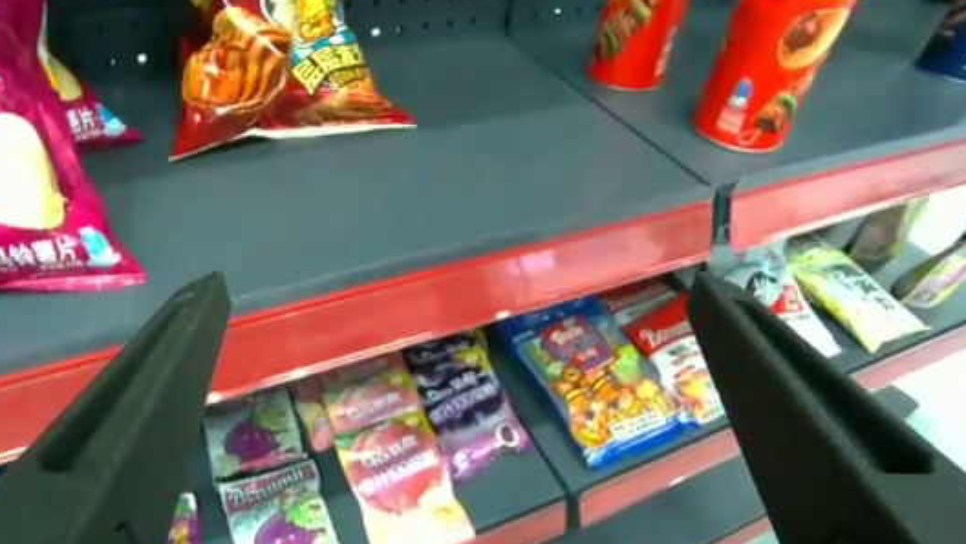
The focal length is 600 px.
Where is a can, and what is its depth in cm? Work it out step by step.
Location: (789, 17)
Opposite edges: (729, 29), (815, 73)
Span in the image = sqrt((815 - 729)**2 + (73 - 29)**2) = 97 px
Actual span ~ 6.4 cm
Depth = focal length * actual span / span in the image = 600 * 6.4 / 97 = 39.6 cm
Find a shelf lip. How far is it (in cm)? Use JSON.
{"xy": [789, 207], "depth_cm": 42.9}
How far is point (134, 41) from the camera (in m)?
0.467
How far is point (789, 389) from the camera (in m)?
0.092
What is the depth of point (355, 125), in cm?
43.0
